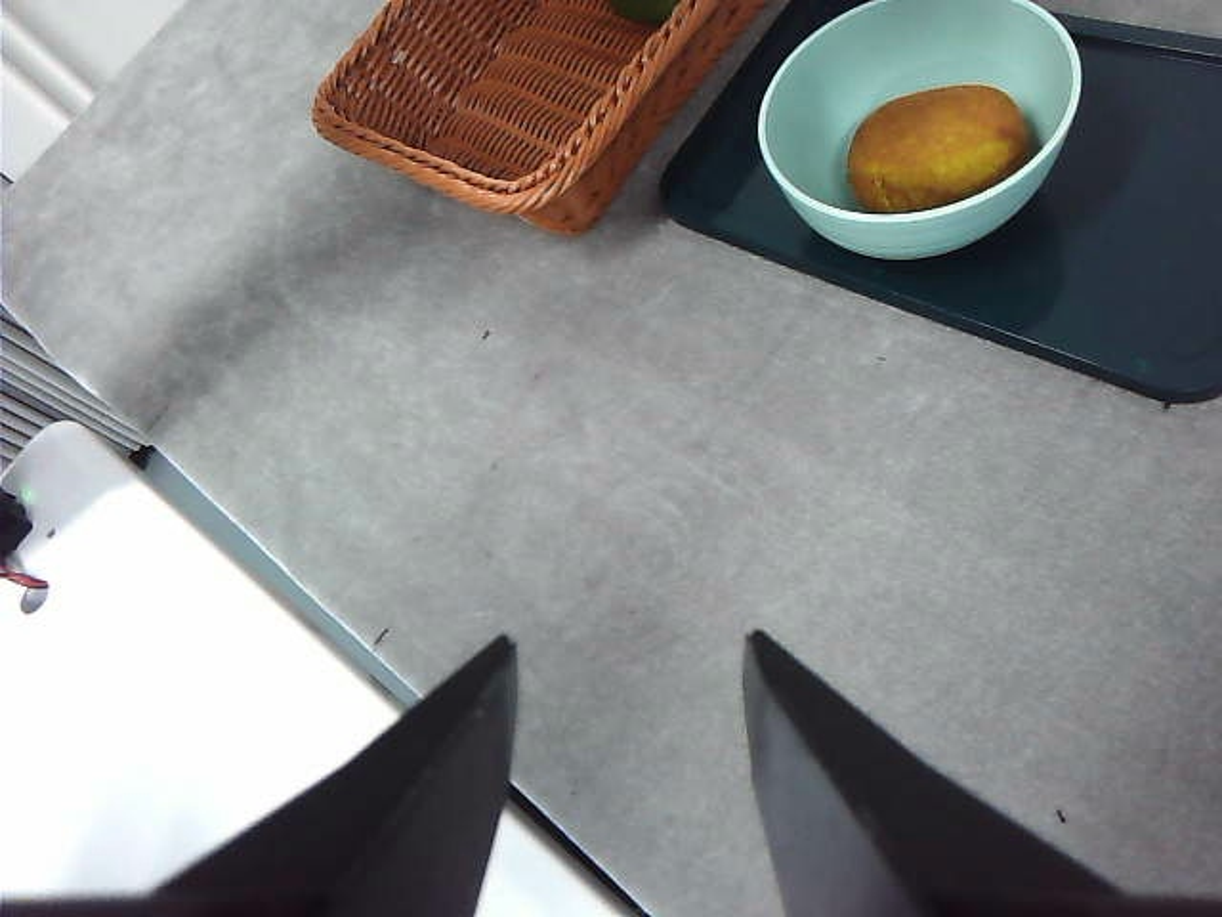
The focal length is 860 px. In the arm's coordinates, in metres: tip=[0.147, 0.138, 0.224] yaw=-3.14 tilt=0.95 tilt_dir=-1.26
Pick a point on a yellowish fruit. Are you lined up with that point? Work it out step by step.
Yellowish fruit: at (944, 148)
Spot straight below the gripper: (857, 829)
Offset right in the image ≈ 0.070 m
Offset up in the image ≈ 0.238 m
Image right, in the arm's axes = (cos(yaw), sin(yaw)) = (cos(-3.14), sin(-3.14)) = (-1.000, -0.002)
Image up, in the arm's axes = (-sin(yaw), cos(yaw)) = (0.002, -1.000)
Move = offset right * image right + offset up * image up = 0.070 * (-1.000, -0.002) + 0.238 * (0.002, -1.000) = (-0.070, -0.238) m
New position = tip + move = (0.147, 0.138) + (-0.070, -0.238) = (0.077, -0.100) m
Length of the move = sqrt((-0.070)^2 + (-0.238)^2) = 0.248 m
Lined up (within 0.02 m)? 0.248 >= 0.02, so no
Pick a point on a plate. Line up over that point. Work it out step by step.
Plate: at (1127, 285)
Spot straight below the gripper: (857, 829)
Offset right in the image ≈ 0.127 m
Offset up in the image ≈ 0.190 m
Image right, in the arm's axes = (cos(yaw), sin(yaw)) = (cos(-3.14), sin(-3.14)) = (-1.000, -0.002)
Image up, in the arm's axes = (-sin(yaw), cos(yaw)) = (0.002, -1.000)
Move = offset right * image right + offset up * image up = 0.127 * (-1.000, -0.002) + 0.190 * (0.002, -1.000) = (-0.127, -0.190) m
New position = tip + move = (0.147, 0.138) + (-0.127, -0.190) = (0.020, -0.052) m
Length of the move = sqrt((-0.127)^2 + (-0.190)^2) = 0.229 m
Already lined up (within 0.02 m)? 0.229 >= 0.02, so no
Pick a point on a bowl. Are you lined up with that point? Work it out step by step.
Bowl: at (821, 136)
Spot straight below the gripper: (857, 829)
Offset right in the image ≈ 0.024 m (as if seen from straight overhead; perspective puts the point's pixel left of the landing spot)
Offset up in the image ≈ 0.283 m
Image right, in the arm's axes = (cos(yaw), sin(yaw)) = (cos(-3.14), sin(-3.14)) = (-1.000, -0.002)
Image up, in the arm's axes = (-sin(yaw), cos(yaw)) = (0.002, -1.000)
Move = offset right * image right + offset up * image up = 0.024 * (-1.000, -0.002) + 0.283 * (0.002, -1.000) = (-0.023, -0.283) m
New position = tip + move = (0.147, 0.138) + (-0.023, -0.283) = (0.124, -0.145) m
Length of the move = sqrt((-0.023)^2 + (-0.283)^2) = 0.284 m
Lined up (within 0.02 m)? 0.284 >= 0.02, so no
